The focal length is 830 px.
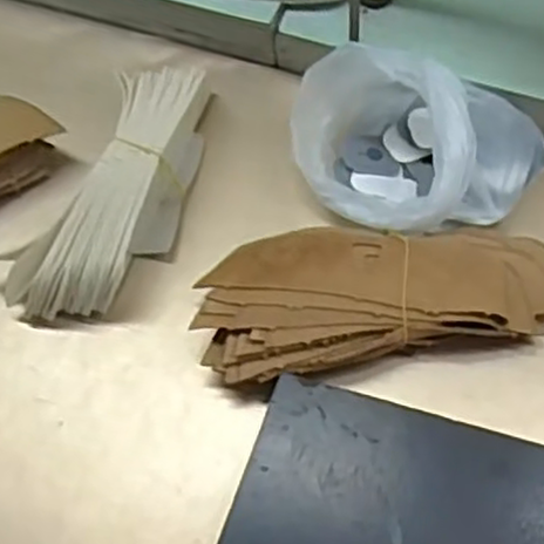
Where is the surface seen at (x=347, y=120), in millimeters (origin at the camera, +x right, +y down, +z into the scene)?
(52, -100, 561)

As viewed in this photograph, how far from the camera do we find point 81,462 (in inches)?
18.43

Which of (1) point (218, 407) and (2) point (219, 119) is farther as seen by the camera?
(2) point (219, 119)

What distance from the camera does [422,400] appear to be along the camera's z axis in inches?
18.46

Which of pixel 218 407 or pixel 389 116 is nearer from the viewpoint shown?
pixel 218 407

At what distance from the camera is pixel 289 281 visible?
0.481m

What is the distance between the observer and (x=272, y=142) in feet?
1.913

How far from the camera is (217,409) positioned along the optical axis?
0.478 metres

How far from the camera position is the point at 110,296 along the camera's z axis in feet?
1.634

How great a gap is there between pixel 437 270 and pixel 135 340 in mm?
183

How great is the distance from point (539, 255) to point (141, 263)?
0.245 metres

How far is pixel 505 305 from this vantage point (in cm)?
46.6

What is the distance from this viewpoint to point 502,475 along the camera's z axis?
419 millimetres

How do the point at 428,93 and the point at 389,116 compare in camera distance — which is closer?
the point at 428,93

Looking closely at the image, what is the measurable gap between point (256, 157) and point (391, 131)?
0.093m

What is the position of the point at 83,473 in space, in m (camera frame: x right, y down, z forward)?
(-0.103, 0.112, 0.465)

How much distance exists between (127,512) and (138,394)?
69 mm

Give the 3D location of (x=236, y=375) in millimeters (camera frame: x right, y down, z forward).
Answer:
(-19, 58, 465)

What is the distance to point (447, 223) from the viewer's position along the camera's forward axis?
1.696ft

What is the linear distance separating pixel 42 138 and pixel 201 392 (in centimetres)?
19.6

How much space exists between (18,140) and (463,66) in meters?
0.292
